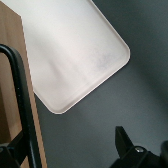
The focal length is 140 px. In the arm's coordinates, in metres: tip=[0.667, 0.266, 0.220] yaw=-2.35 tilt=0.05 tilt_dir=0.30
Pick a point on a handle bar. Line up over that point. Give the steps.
Handle bar: at (22, 102)
Spot straight below the gripper: (82, 91)
Gap right in the picture ≈ -0.037 m
Gap up in the picture ≈ 0.040 m (as if seen from straight overhead; perspective puts the point's pixel below the landing spot)
Picture right, in the arm's axes = (cos(yaw), sin(yaw)) = (cos(-2.35), sin(-2.35)) = (-0.703, -0.711)
Picture up, in the arm's axes = (-sin(yaw), cos(yaw)) = (0.711, -0.703)
Move = gap right × picture right + gap up × picture up = -0.037 × (-0.703, -0.711) + 0.040 × (0.711, -0.703) = (0.054, -0.002) m
Target = tip + move = (0.667, 0.266) + (0.054, -0.002) = (0.721, 0.264) m
Length of the move = √(0.054² + (-0.002)²) = 0.054 m
Lined up already (within 0.02 m)? 0.054 ≥ 0.02, so no
